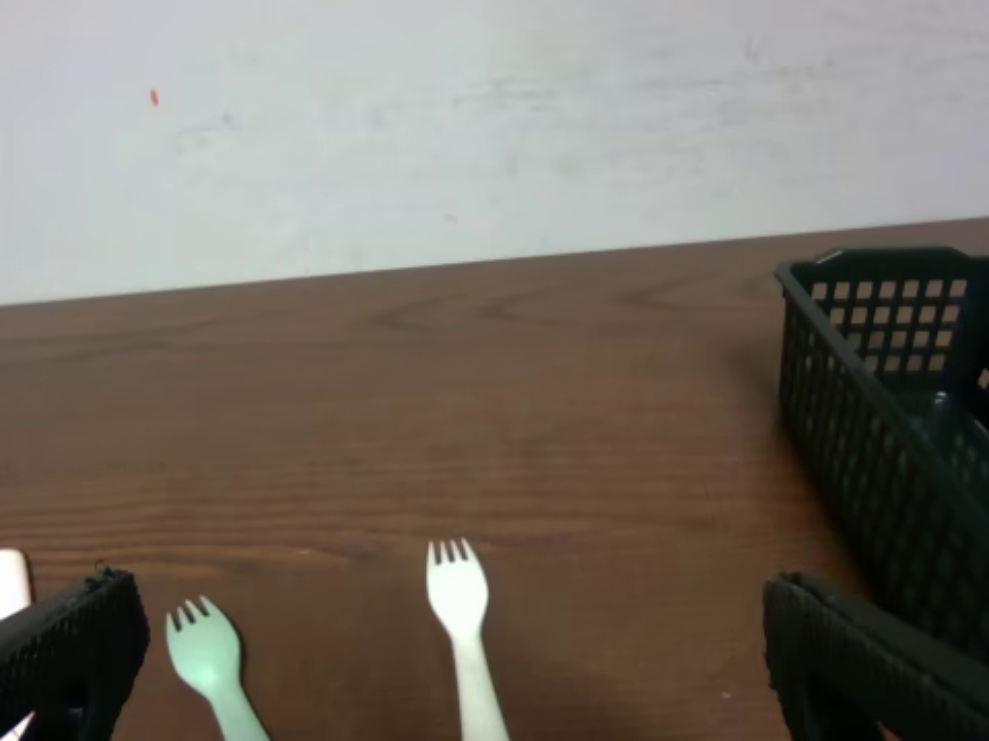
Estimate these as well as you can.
how much further forward from the gripper tips to the white fork @ (456, 579)
Give it in cm. Reply in plain English. 15.1 cm from the fingertips.
how much to nudge the hand left or right for the white fork @ (456, 579)
Give it in cm. Reply in plain English. Roughly 0.4 cm right for the white fork @ (456, 579).
gripper to the white handle @ (479, 707) move?? left right up down fwd back
Give it in cm. Reply in plain English. 1.2 cm right, 15.2 cm down and 9.9 cm forward in the gripper frame.
